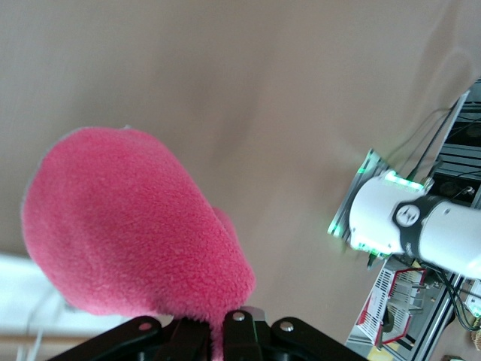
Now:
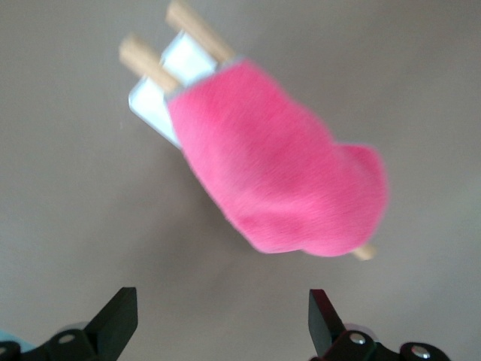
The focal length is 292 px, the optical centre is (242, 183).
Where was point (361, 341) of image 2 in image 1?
on the gripper
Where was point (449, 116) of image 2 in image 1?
[229, 202]
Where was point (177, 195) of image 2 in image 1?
out of view
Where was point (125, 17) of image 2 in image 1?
out of view
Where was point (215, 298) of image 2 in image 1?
out of view
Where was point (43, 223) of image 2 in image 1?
out of view
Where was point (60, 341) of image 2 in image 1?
on the gripper
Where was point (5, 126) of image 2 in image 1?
out of view
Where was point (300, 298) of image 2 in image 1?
out of view
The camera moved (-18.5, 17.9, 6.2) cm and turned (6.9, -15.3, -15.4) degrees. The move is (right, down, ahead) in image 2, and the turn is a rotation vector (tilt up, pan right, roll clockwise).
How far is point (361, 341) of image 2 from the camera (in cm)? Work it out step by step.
In image 1: it moves with the camera, so can't triangulate
Depth by eye ≈ 10.1 cm
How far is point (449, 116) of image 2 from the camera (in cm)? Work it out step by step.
In image 1: (229, 202)
Lens distortion: small
Corrected for the turn = (229, 202) rotated by (-6.9, 15.3, 15.4) degrees = (298, 245)
Disparity in x = 298 − 449 = -151 px
Pixels from centre = 298 − 242 = 56 px
Depth = (focal length × move right − pixels from centre × move ahead) / disparity = (292 × (-18.5) − 56 × 6.2) / (-151) = (-5402 − 347.2) / (-151) = -5749.2 / (-151) = 38.1 cm
